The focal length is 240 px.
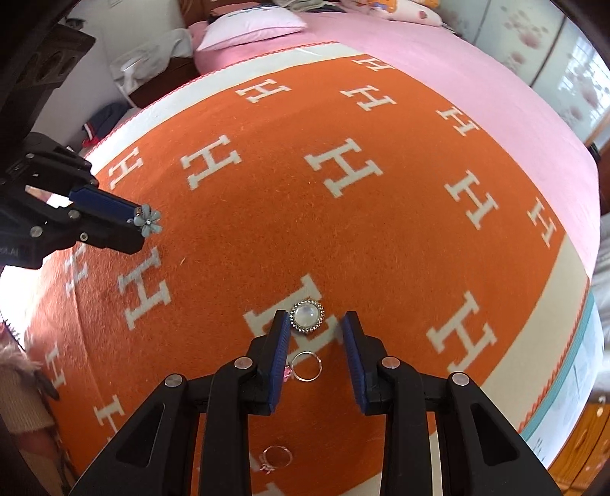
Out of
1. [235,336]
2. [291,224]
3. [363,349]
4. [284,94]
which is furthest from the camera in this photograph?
[284,94]

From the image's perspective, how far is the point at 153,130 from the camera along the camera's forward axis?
7.61 inches

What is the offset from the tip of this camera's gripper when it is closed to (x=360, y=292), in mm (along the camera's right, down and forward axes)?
(26, -19, 7)

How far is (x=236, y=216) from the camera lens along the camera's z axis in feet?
0.500

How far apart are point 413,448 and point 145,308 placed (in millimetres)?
170

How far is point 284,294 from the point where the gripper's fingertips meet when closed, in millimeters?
27

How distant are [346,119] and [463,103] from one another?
0.197 metres

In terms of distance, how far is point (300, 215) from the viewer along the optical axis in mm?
152

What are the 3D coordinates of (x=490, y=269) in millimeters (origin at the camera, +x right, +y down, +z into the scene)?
(133, 5, 141)

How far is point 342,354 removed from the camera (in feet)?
0.409

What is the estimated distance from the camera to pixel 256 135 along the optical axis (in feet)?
0.590

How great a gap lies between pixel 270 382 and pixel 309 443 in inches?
2.89

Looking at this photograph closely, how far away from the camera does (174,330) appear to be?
126mm

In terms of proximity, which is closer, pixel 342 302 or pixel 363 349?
pixel 363 349

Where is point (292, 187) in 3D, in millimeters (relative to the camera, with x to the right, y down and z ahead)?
(-16, -53, 160)

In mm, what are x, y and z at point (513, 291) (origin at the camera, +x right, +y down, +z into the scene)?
(158, 23, 135)

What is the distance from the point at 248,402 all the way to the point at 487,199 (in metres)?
0.226

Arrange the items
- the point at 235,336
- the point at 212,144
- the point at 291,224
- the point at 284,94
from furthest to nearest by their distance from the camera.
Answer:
the point at 284,94, the point at 212,144, the point at 291,224, the point at 235,336

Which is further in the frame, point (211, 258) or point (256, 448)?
point (211, 258)

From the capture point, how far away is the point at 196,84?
22.4cm

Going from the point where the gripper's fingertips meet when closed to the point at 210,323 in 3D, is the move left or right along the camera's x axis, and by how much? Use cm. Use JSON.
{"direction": "left", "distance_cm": 6.4}

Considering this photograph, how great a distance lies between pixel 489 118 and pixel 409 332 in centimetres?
32.2

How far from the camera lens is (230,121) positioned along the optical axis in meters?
0.188

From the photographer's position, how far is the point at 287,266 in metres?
0.141

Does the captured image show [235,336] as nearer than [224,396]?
No

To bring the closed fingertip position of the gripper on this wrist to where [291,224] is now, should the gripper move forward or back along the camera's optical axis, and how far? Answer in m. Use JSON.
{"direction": "forward", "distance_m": 0.021}

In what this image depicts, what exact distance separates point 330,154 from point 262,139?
0.200 ft
